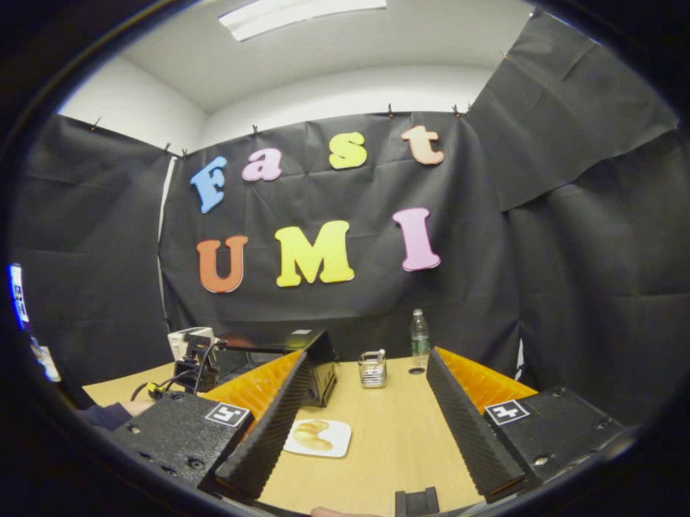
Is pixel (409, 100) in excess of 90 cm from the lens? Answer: yes
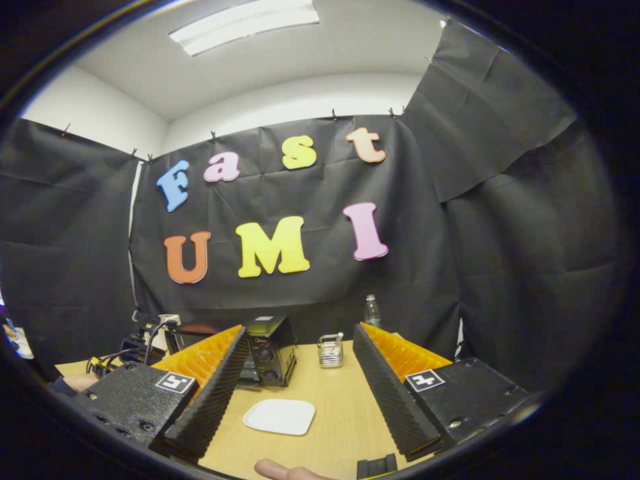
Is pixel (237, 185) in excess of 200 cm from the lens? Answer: no
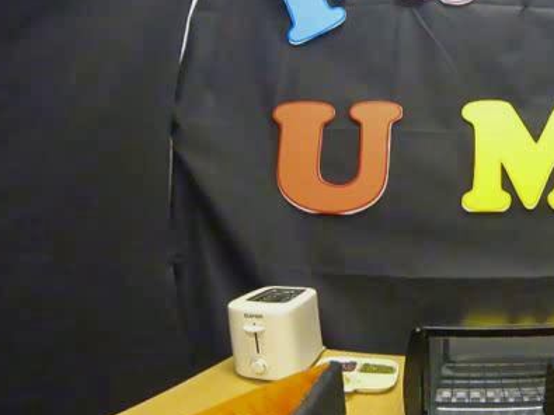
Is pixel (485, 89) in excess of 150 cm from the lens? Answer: no
